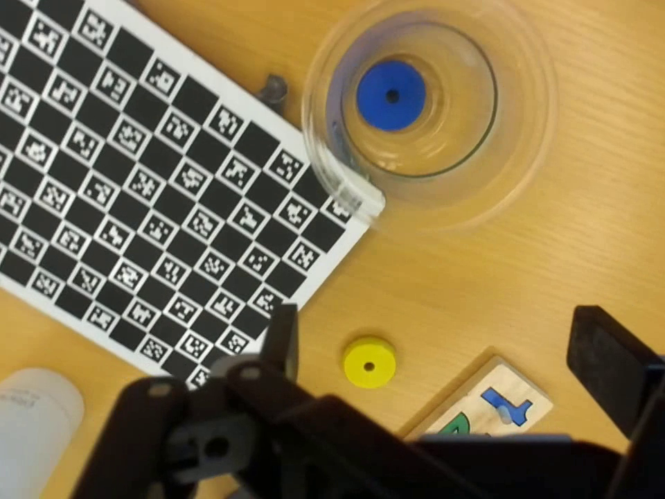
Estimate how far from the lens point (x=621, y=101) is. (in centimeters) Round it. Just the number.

28

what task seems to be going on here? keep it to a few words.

sorting round pieces into a container

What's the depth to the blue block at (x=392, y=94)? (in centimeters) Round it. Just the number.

28

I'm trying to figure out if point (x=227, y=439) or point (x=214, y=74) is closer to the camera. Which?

point (x=227, y=439)

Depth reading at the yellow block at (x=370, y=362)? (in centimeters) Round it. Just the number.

35

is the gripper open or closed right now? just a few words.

it looks open

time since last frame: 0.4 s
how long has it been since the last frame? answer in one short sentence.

it's been 0.4 s since the last frame.

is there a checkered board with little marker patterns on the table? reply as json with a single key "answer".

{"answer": "yes"}

